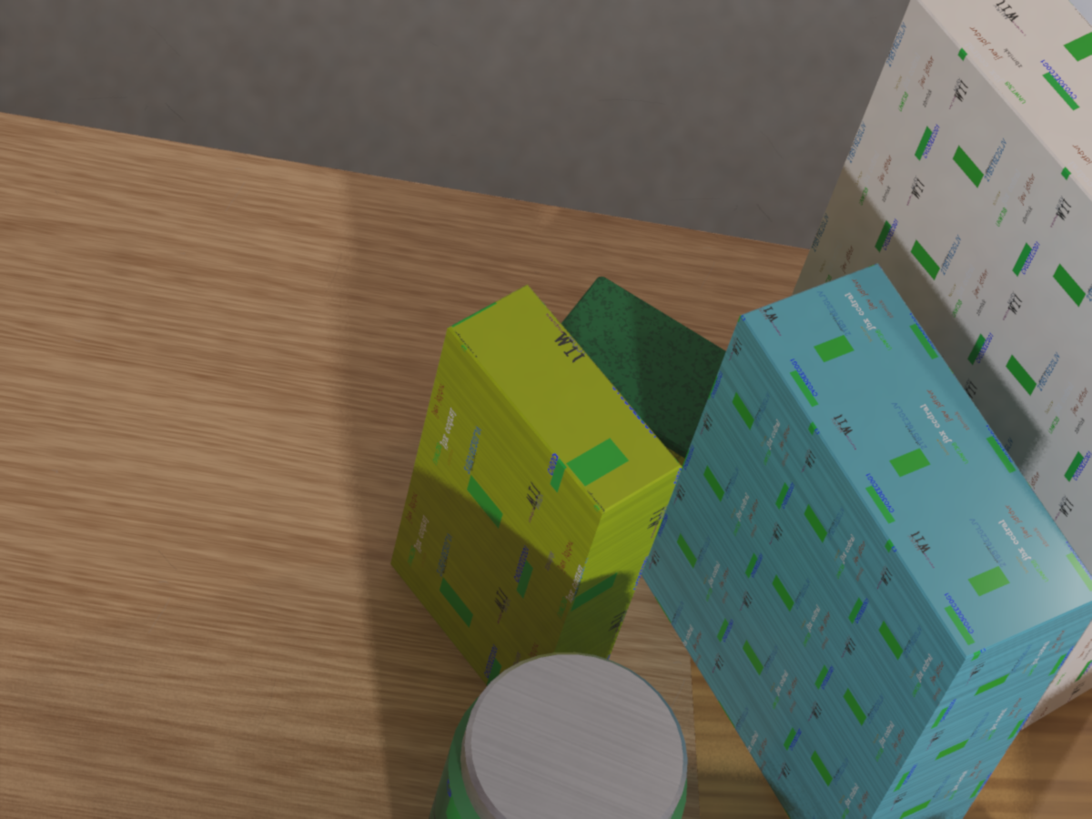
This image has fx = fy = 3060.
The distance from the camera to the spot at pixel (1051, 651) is 3.7 ft.
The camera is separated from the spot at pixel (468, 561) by 4.0 ft.
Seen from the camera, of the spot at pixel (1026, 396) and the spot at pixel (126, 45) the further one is the spot at pixel (126, 45).
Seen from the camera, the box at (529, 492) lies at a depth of 3.8 ft.
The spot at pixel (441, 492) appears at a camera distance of 4.0 ft.
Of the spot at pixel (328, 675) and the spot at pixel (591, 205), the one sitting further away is the spot at pixel (591, 205).
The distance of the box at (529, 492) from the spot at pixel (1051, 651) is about 0.7 ft.
